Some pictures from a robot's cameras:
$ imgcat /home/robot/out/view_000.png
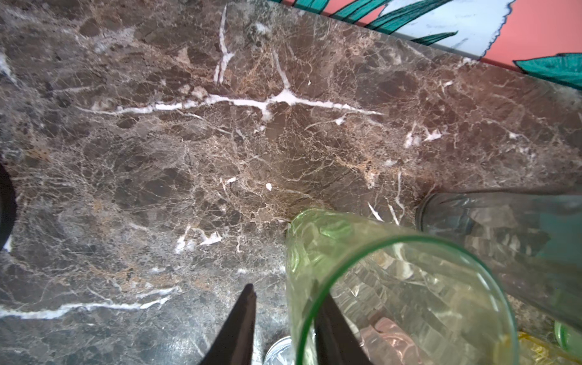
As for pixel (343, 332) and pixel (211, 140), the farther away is pixel (211, 140).
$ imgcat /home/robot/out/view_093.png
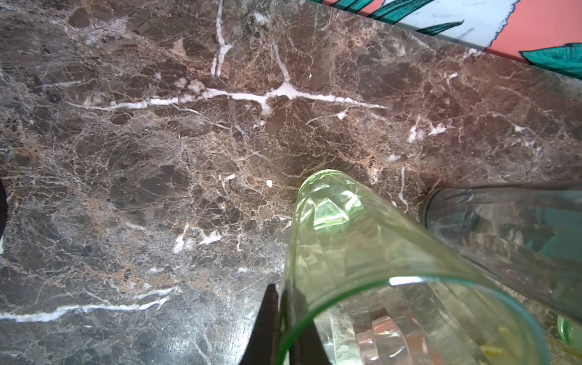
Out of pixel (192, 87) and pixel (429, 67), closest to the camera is pixel (192, 87).
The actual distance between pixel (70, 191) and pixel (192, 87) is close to 0.137 metres.
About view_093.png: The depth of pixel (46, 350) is 0.180 metres.
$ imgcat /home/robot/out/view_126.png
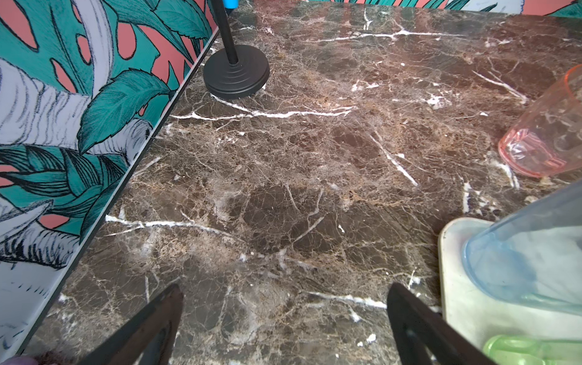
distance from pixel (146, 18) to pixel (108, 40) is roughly 0.080 metres
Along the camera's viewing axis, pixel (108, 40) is 0.267 metres out.
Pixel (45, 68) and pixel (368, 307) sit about 0.413 metres from each other.
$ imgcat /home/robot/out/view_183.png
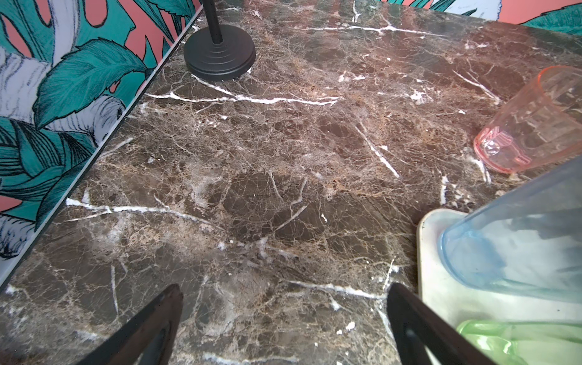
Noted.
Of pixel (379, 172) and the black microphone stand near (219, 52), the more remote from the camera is the black microphone stand near (219, 52).
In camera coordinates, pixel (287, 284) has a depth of 0.211 metres.
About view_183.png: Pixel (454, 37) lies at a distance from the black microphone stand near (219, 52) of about 0.422 metres.
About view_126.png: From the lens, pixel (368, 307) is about 0.213 metres away.
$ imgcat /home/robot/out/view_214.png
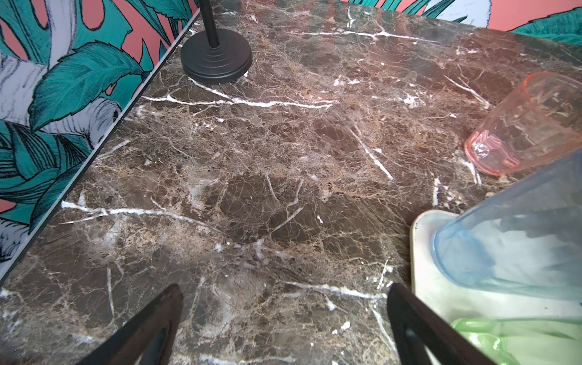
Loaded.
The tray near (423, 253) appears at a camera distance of 0.232 metres.
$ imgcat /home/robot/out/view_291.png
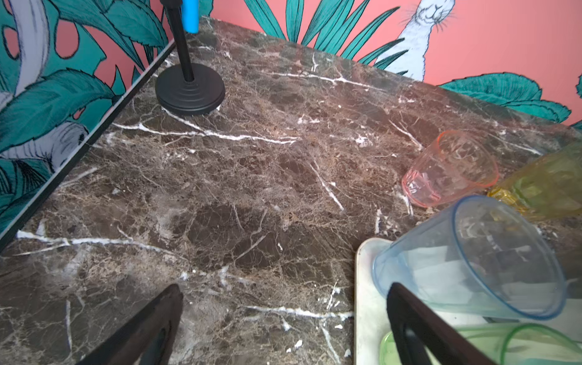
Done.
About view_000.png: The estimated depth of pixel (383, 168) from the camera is 0.224 metres.
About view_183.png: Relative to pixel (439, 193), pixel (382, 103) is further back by 0.053 metres.
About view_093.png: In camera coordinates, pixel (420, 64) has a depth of 0.219 metres.
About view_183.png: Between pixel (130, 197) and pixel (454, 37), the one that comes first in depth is pixel (130, 197).
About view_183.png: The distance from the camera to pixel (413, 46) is 0.375 metres.
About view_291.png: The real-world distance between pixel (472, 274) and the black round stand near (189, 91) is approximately 0.398 metres.
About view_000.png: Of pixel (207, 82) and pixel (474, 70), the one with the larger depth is pixel (474, 70).
